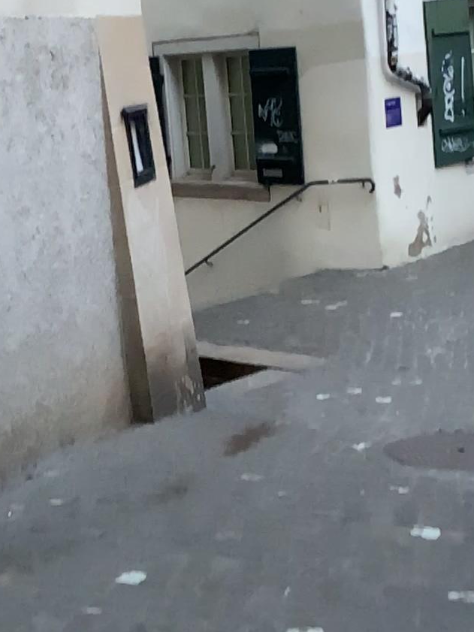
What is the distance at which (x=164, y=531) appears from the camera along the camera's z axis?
177 inches

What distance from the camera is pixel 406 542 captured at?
14.2ft

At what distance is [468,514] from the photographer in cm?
462

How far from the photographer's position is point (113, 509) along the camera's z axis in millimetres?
4786

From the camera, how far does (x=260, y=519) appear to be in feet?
15.1
